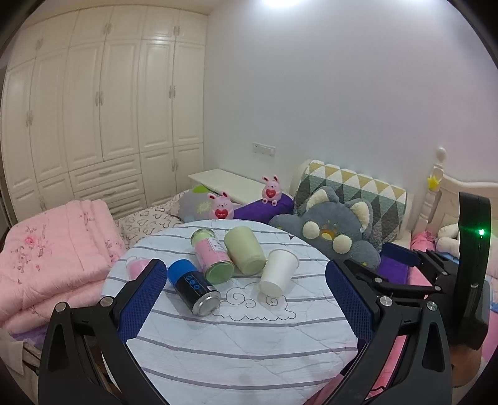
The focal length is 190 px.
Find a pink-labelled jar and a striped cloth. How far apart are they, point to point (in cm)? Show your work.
Pink-labelled jar: at (217, 266), depth ≈ 37.1 cm
Striped cloth: at (261, 349), depth ≈ 25.1 cm
Difference in the image plane ≈ 14.2 cm
Depth difference = 37.1 − 25.1 = 12.0 cm
Straight-line distance = √(difference in the image plane² + depth difference²) = √(14.2² + 12.0²) = 18.6 cm
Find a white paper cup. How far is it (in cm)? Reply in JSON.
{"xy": [282, 263], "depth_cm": 37.4}
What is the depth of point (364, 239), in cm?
79.6
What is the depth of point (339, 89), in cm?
95.3
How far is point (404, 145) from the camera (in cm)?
77.7
